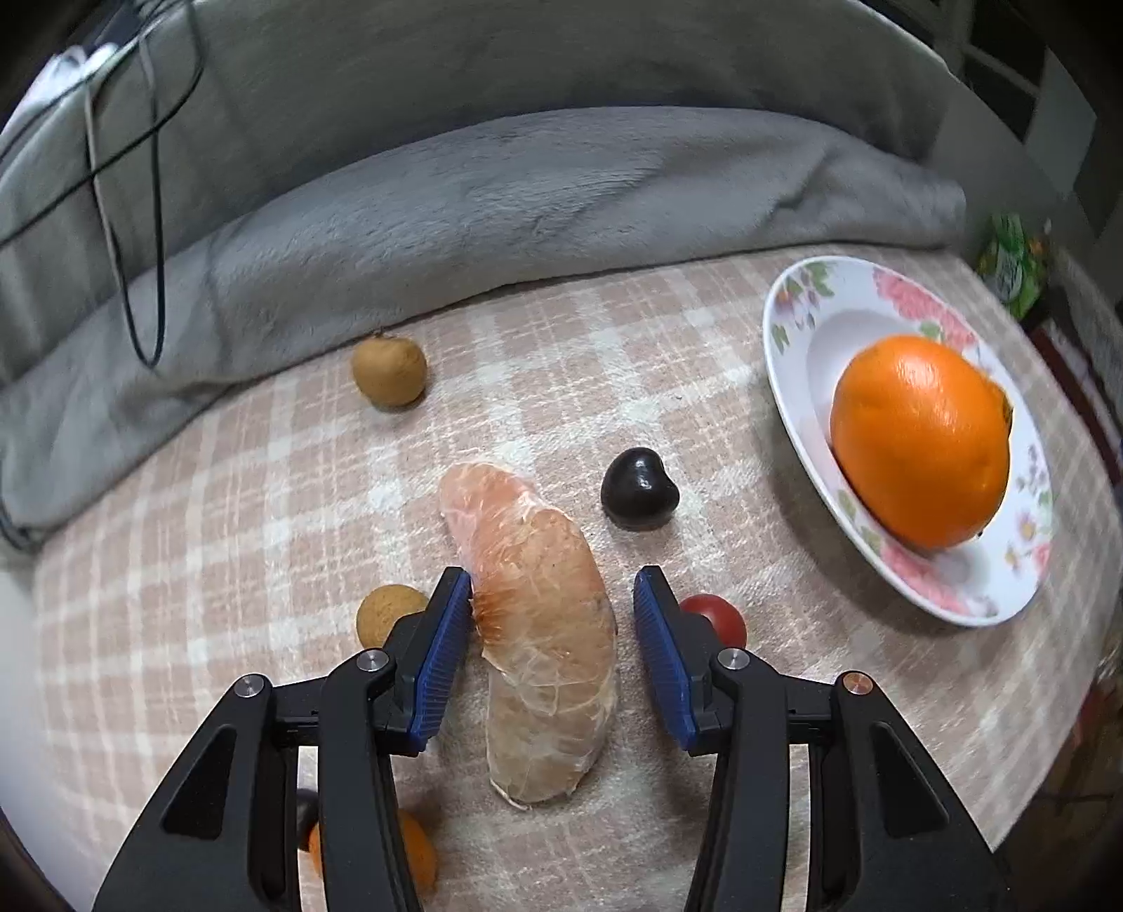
<question>Which side edge of the image is the small orange fruit at <918, 426> not nearer to than the dark fruit at <637, 492>, left or right?</question>
<answer>left</answer>
<question>Bucketing x into two bins where bin 0 is the left half, which does the part of the flowered white plate at <828, 309> fall in, column 0 or column 1?</question>
<answer>column 1</answer>
<question>After rotating the image 360 degrees, is the small orange fruit at <918, 426> on the right or left of the dark fruit at <637, 492>?</question>
<answer>right</answer>
